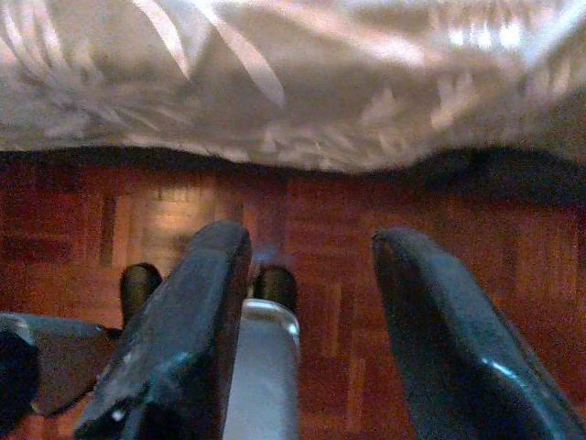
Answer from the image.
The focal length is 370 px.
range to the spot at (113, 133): 39.7cm
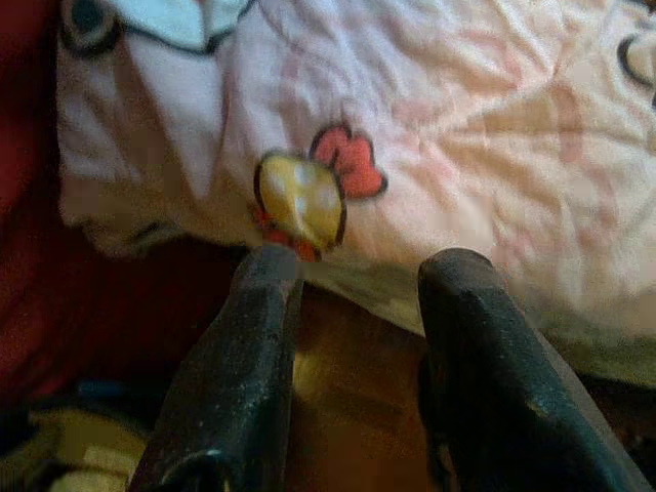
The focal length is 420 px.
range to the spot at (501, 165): 24.2cm
